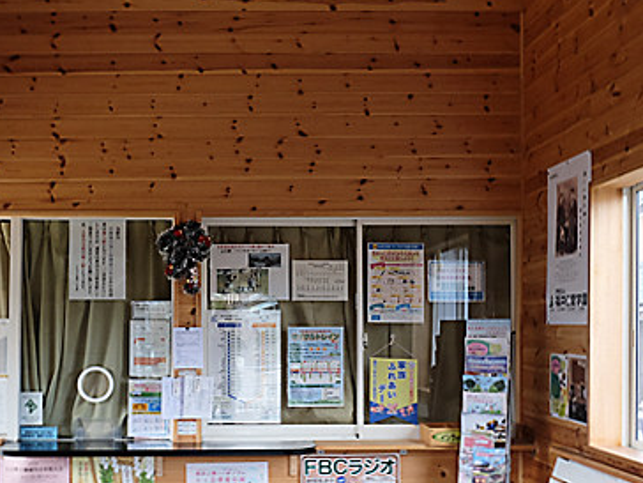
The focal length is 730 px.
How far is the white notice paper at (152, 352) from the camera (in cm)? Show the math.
Endpoints: (149, 319), (149, 378)
Physical size ≈ 32.4 cm
Size in pixels = 378 - 319 = 59 px
Depth = focal length * physical size / size in pixels = 730 * 32.4 / 59 = 400.9 cm
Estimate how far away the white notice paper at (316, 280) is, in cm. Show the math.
Endpoints: (291, 280), (349, 280)
Physical size ≈ 32.3 cm
Size in pixels = 349 - 291 = 58 px
Depth = focal length * physical size / size in pixels = 730 * 32.3 / 58 = 406.5 cm
